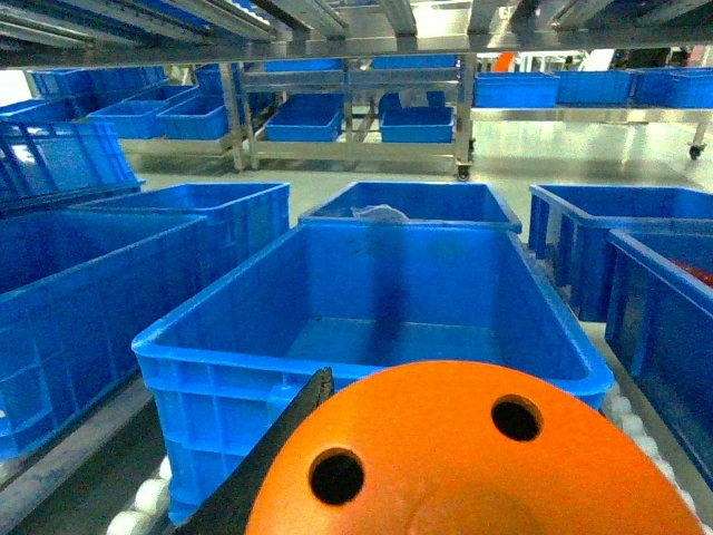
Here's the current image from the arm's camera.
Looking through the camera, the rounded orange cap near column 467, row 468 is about 2.5 inches away.
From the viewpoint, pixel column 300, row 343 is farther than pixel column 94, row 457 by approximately 9.3 inches.
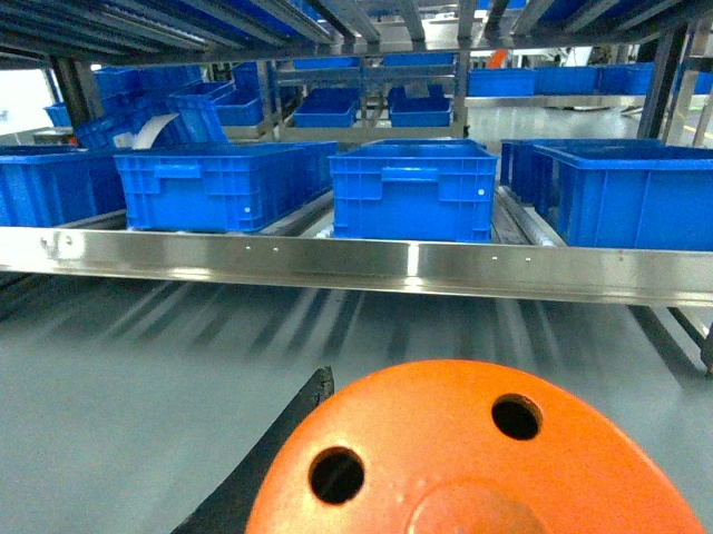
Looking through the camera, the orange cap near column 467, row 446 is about 2.9 inches away.
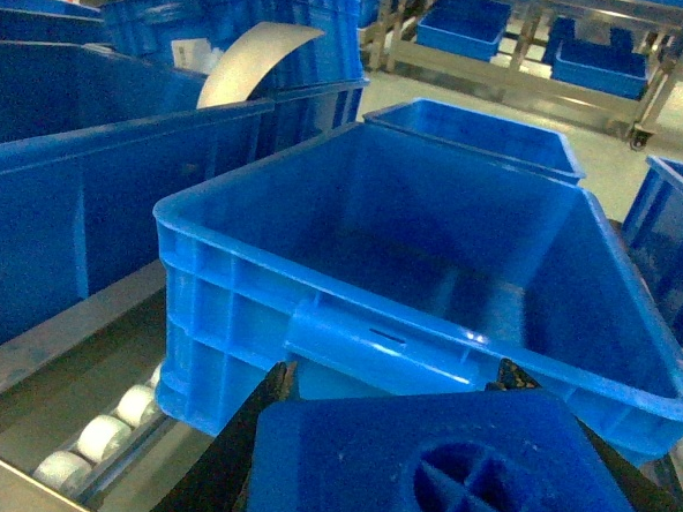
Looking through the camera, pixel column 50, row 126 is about 27.9 inches away.
